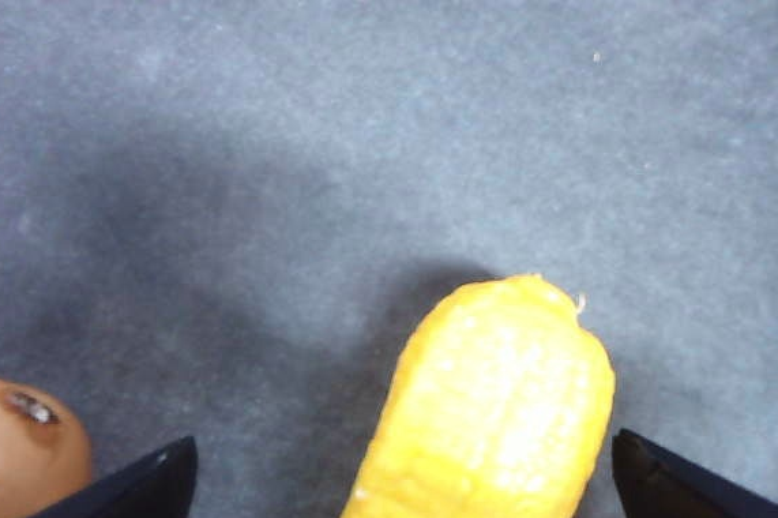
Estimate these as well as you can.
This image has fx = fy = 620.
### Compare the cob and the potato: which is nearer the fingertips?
The cob sits closer.

